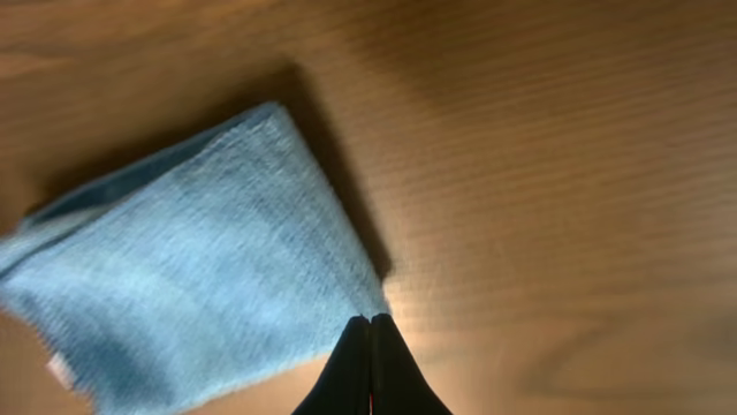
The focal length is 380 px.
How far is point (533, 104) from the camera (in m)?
0.154
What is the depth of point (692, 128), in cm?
15.5
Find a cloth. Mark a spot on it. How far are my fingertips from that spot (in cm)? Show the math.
Where the fingertips would meet: pixel (364, 343), depth ≈ 9.5 cm
Cloth: pixel (188, 278), depth ≈ 16.9 cm
Ahead = object depth - fingertip depth = 16.9 - 9.5 = 7.4 cm
Right of the fingertips ≈ -8.0 cm
Down from the fingertips ≈ -0.2 cm
Straight-line distance = √(ahead² + right² + down²) = √(7.4² + (-8.0)² + (-0.2)²) = 10.9 cm
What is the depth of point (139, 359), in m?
0.184
